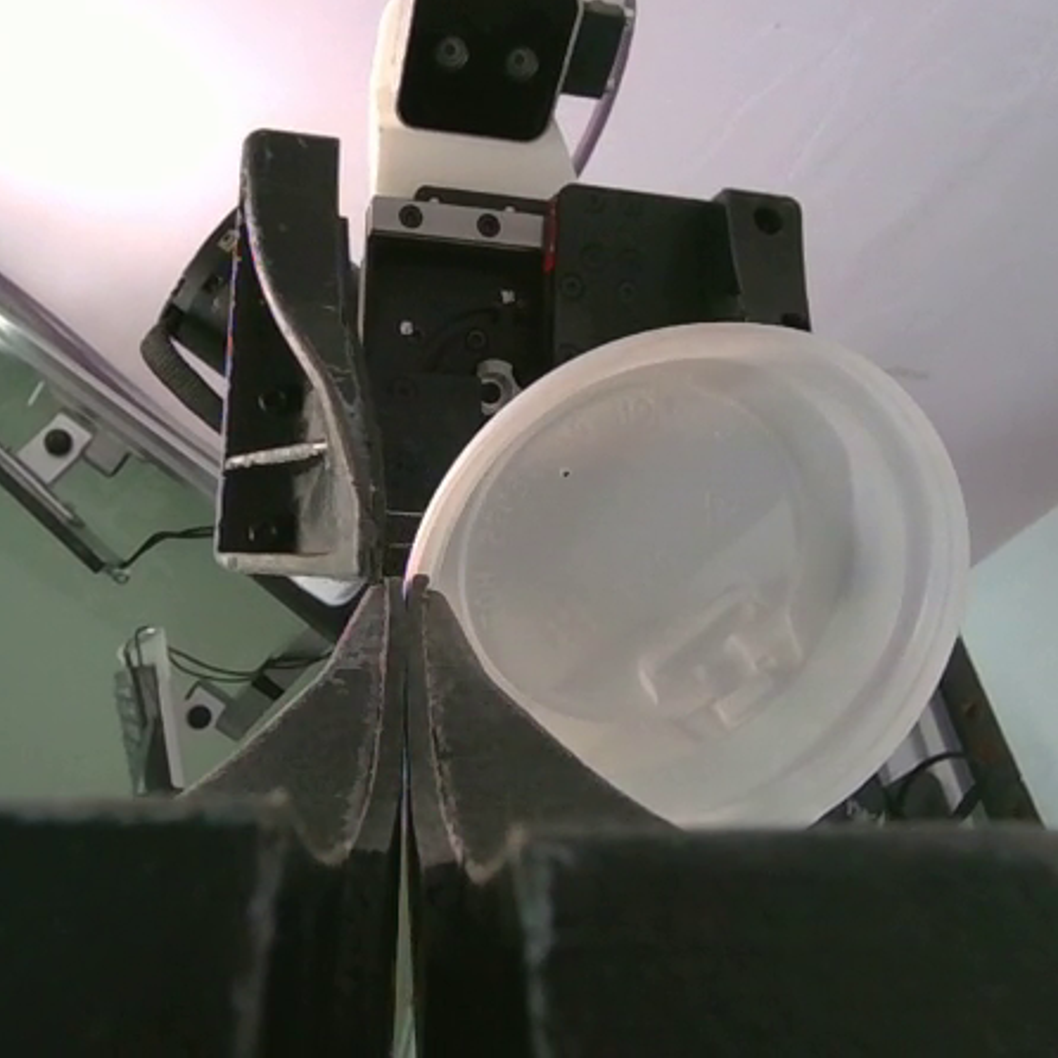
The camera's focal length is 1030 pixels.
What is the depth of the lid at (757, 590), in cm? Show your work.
Physical size ≈ 7.7 cm
Opposite edges: (534, 387), (909, 729)
Size in pixels = √((909 − 534)² + (729 − 387)²) = 508 px
Depth = focal length × physical size ÷ size in pixels = 1030 × 7.7 ÷ 508 = 15.6 cm
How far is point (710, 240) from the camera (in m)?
0.255
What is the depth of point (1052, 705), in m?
0.582
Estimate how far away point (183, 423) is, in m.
0.868
